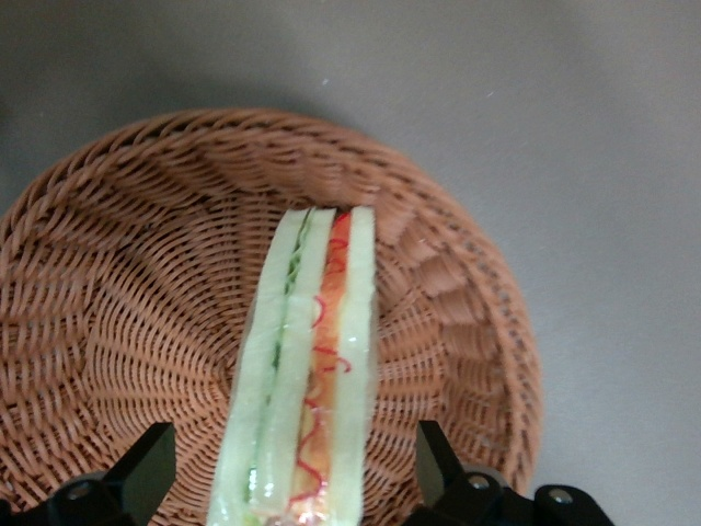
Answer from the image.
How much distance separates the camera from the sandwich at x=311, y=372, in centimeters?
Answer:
It's roughly 15.7cm from the lens.
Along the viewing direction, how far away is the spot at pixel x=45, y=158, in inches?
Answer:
The depth is 9.6in.
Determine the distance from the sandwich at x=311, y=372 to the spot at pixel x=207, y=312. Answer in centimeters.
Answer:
Around 10.9cm, point to point.
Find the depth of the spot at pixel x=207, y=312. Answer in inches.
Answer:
Around 9.5in.
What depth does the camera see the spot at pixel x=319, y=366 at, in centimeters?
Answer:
Looks like 15.9cm.
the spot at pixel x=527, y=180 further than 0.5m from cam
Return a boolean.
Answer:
false
